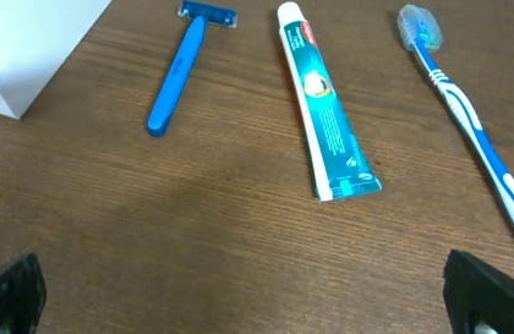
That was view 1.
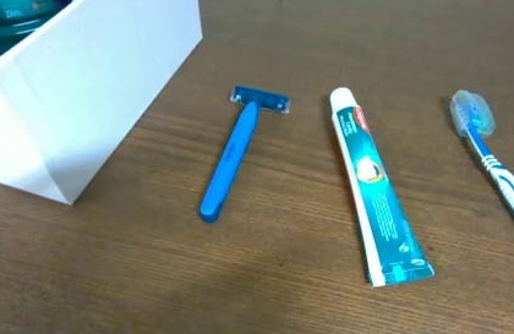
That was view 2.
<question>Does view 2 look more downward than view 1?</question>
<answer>no</answer>
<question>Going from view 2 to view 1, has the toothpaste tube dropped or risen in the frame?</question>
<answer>risen</answer>
